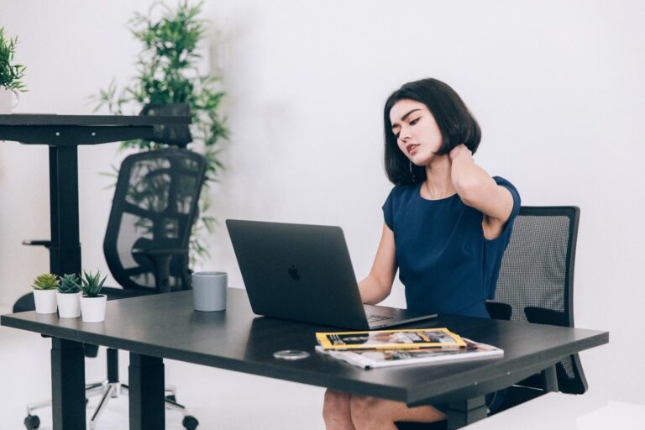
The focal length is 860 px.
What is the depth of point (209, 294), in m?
2.00
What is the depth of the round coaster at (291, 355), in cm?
147.9
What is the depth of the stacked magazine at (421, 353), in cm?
148.3
